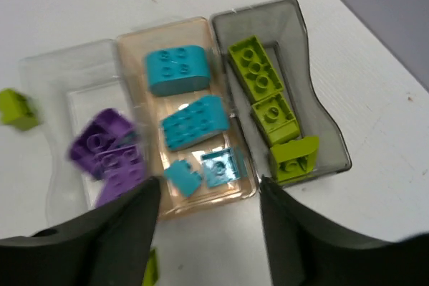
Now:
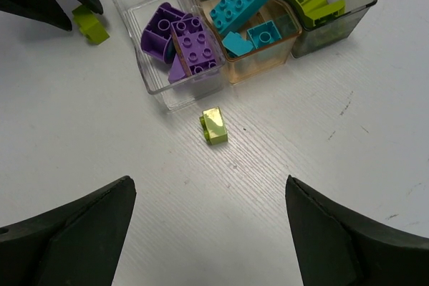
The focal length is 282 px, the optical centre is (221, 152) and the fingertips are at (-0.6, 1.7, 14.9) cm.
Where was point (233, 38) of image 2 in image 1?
[177, 168]
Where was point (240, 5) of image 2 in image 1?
[192, 130]
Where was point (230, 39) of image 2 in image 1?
[173, 169]
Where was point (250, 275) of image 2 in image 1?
out of view
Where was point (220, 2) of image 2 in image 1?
[171, 117]
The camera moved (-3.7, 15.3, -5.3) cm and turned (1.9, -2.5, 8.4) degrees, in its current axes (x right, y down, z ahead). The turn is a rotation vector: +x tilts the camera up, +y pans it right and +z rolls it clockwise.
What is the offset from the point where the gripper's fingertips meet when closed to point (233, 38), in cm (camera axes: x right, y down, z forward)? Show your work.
In image 1: (177, 168)
Lens distortion: small
Without the rotation = (177, 168) rotated by (-1.9, 2.5, -8.4) degrees = (193, 183)
Parallax in y = 183 − 38 = 145 px
Pixels from centre = 183 − 152 = 31 px
Depth = (focal length × move down − pixels from centre × move ahead) / parallax = (282 × 15.3 − 31 × (-5.3)) / 145 = (4314.6 − (-164.3)) / 145 = 4478.9 / 145 = 30.9 cm
Right of the camera ≈ 1.4 cm
Down from the camera ≈ -12.6 cm
From the fingertips = (right, down, depth) − fingertips = (1.4, -12.6, 30.9) − (-0.6, 1.7, 14.9) = (2.0, -14.3, 16.0) cm
Between the fingers? no
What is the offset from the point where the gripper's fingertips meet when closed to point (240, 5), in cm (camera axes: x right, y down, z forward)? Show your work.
In image 1: (192, 130)
Lens distortion: small
Without the rotation = (192, 130) rotated by (-1.9, 2.5, -8.4) degrees = (202, 143)
Parallax in y = 143 − 5 = 138 px
Pixels from centre = 143 − 152 = -9 px
Depth = (focal length × move down − pixels from centre × move ahead) / parallax = (282 × 15.3 − (-9) × (-5.3)) / 138 = (4314.6 − 47.7) / 138 = 4266.9 / 138 = 30.9 cm
Right of the camera ≈ 2.1 cm
Down from the camera ≈ -16.3 cm
From the fingertips = (right, down, depth) − fingertips = (2.1, -16.3, 30.9) − (-0.6, 1.7, 14.9) = (2.7, -18.0, 16.0) cm
Between the fingers? no
